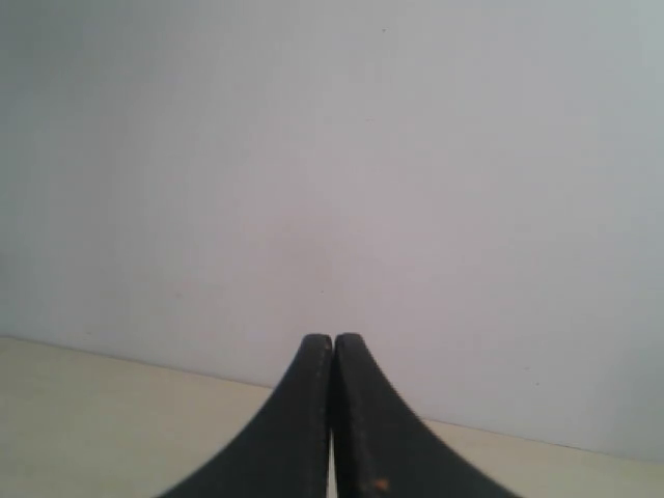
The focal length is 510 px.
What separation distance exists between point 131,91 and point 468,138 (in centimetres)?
46.7

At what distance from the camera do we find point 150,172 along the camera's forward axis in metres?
0.749

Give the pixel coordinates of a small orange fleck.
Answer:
(379, 483)

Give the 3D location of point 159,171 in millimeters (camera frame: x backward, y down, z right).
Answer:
(-744, -83, -248)

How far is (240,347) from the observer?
782mm

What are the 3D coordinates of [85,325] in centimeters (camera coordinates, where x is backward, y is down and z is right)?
(-85.4, 16.0, -40.5)

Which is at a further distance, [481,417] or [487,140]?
[481,417]

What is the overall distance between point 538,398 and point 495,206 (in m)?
0.263

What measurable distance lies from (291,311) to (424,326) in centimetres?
19.2

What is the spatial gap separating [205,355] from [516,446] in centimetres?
46.5

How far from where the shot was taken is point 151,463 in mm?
580

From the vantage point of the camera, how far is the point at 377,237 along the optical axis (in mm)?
681

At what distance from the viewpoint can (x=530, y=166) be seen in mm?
607

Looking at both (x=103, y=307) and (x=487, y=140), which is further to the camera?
(x=103, y=307)

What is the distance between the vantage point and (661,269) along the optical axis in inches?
23.52

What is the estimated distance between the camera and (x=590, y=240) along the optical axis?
0.610 meters

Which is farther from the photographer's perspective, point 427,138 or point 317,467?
point 427,138

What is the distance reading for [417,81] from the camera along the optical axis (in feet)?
2.026
